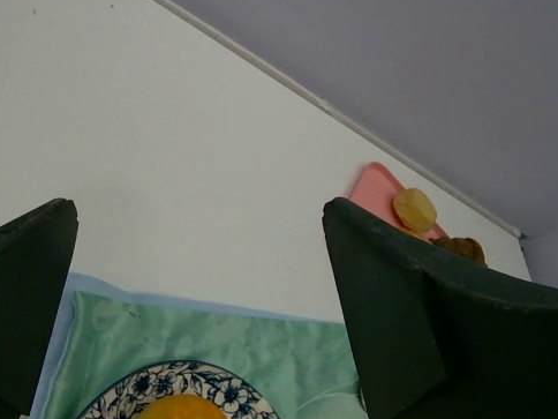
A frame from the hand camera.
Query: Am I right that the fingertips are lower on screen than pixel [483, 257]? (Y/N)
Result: N.
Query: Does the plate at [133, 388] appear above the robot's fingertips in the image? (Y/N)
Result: N.
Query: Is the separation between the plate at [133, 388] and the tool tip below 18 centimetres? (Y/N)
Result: N.
